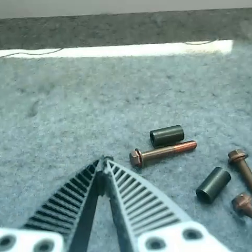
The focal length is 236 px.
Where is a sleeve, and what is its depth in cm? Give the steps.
Pixel: (167, 135)
Endpoints: (150, 140), (183, 133)
Apparent size = √((183 − 150)² + (140 − 133)²) = 34 px
Real size ≈ 3.7 cm
Distance from the camera = focal length × real size ÷ apparent size = 236 × 3.7 ÷ 34 = 25.7 cm
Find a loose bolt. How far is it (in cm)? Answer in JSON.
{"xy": [161, 152], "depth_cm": 25.0}
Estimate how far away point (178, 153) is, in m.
0.259
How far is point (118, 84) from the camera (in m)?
0.324
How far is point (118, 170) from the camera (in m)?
0.115
